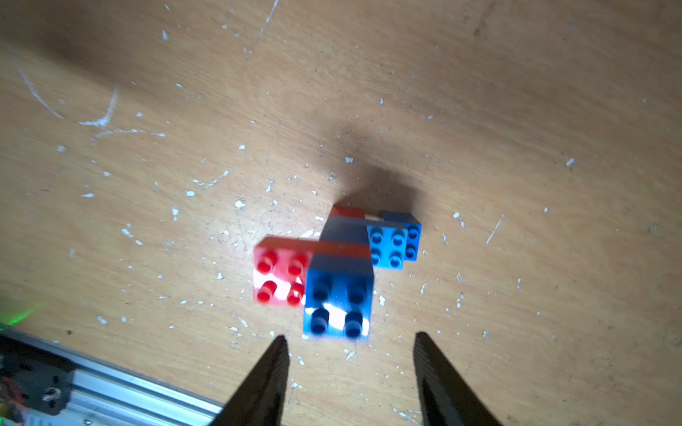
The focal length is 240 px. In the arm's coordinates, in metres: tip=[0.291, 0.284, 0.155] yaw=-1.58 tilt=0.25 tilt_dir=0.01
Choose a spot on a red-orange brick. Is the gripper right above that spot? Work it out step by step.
Red-orange brick: pixel (280, 272)
Spot straight below the gripper: (346, 327)
Offset right in the picture ≈ -0.035 m
Offset up in the picture ≈ 0.014 m
Picture right, in the arm's axes = (cos(yaw), sin(yaw)) = (cos(-1.58), sin(-1.58)) = (-0.009, -1.000)
Picture up, in the arm's axes = (-sin(yaw), cos(yaw)) = (1.000, -0.009)
Move = offset right * picture right + offset up * picture up = -0.035 * (-0.009, -1.000) + 0.014 * (1.000, -0.009) = (0.014, 0.035) m
Target = tip + move = (0.291, 0.284) + (0.014, 0.035) = (0.305, 0.319) m
Distance to move = sqrt(0.014^2 + 0.035^2) = 0.038 m
Lined up (within 0.02 m)? 0.038 >= 0.02, so no
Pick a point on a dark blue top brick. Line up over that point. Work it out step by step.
Dark blue top brick: pixel (338, 302)
Spot straight below the gripper: (346, 327)
Offset right in the picture ≈ -0.004 m
Offset up in the picture ≈ 0.009 m
Picture right, in the arm's axes = (cos(yaw), sin(yaw)) = (cos(-1.58), sin(-1.58)) = (-0.009, -1.000)
Picture up, in the arm's axes = (-sin(yaw), cos(yaw)) = (1.000, -0.009)
Move = offset right * picture right + offset up * picture up = -0.004 * (-0.009, -1.000) + 0.009 * (1.000, -0.009) = (0.009, 0.004) m
Target = tip + move = (0.291, 0.284) + (0.009, 0.004) = (0.300, 0.288) m
Distance to move = sqrt(0.009^2 + 0.004^2) = 0.010 m
Lined up to begin with (within 0.02 m)? 0.010 < 0.02, so yes
